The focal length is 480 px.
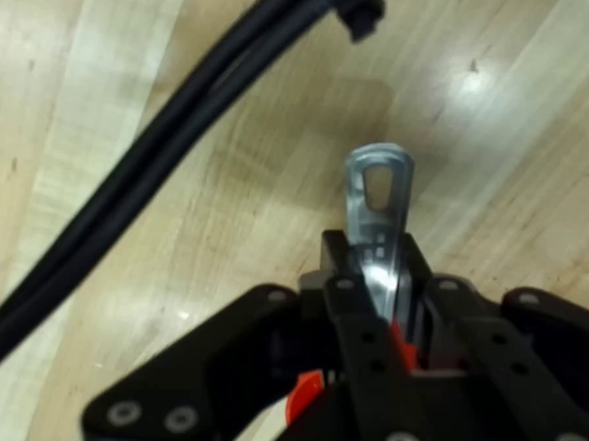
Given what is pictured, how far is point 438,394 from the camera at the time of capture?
0.300 feet

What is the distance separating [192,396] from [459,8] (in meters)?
0.139

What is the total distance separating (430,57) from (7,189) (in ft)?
0.507

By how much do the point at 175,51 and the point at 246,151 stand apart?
40 mm

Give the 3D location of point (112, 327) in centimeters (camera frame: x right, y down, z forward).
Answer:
(-7.9, 4.6, 20.6)

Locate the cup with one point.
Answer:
(303, 396)

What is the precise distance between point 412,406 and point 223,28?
0.122 m

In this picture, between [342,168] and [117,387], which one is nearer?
[117,387]

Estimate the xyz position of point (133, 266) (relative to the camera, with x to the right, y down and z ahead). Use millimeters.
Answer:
(-65, 19, 191)

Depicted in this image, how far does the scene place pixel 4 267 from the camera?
187 millimetres

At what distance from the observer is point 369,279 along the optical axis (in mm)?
156

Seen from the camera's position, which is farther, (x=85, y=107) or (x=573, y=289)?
(x=573, y=289)

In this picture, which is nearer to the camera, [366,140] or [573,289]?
[366,140]

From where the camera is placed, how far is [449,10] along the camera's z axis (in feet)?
0.501

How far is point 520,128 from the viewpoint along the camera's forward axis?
0.176m

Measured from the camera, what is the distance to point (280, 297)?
11.8 centimetres

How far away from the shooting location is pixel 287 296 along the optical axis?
0.119 meters

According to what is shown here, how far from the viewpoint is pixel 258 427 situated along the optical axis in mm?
247
